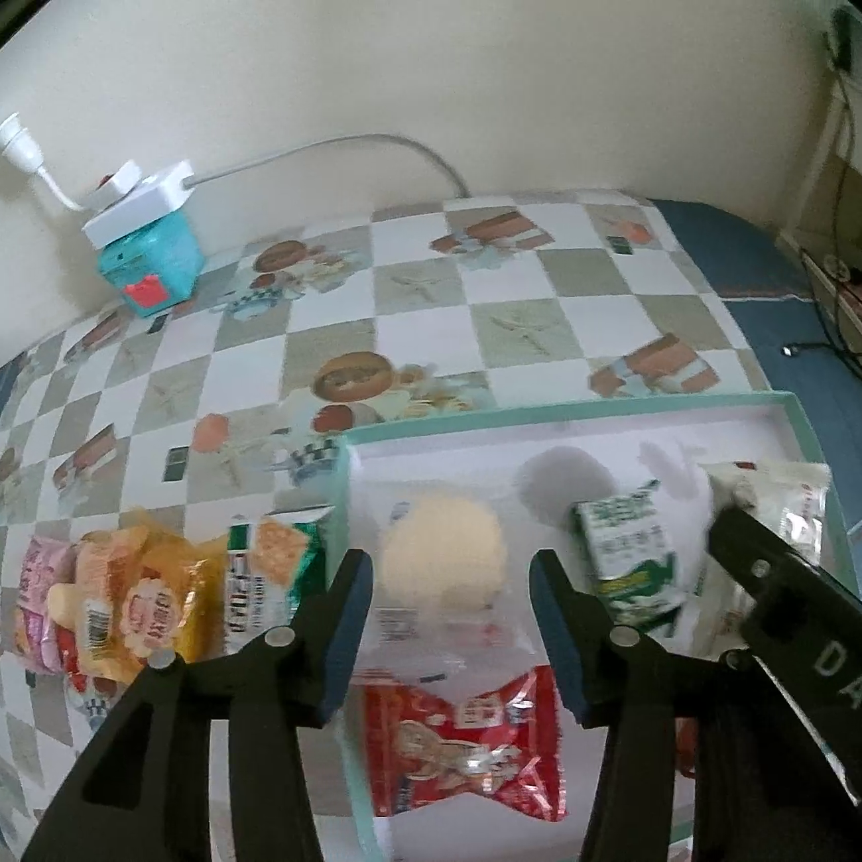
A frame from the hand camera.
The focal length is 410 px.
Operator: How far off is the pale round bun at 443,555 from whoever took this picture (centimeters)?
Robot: 15.8 centimeters
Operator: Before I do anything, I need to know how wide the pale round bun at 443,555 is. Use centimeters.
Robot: 5.2 centimeters
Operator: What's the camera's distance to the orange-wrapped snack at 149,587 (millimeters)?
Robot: 155 millimeters
